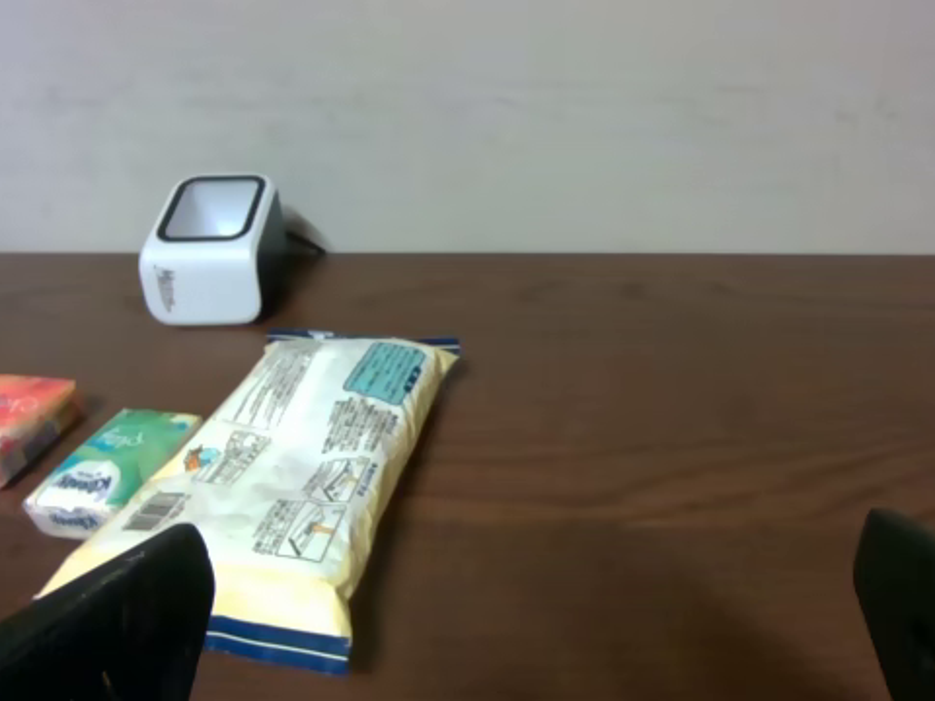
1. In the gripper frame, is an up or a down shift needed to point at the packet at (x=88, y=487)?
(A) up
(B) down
B
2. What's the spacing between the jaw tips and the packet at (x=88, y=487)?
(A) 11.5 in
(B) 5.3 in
A
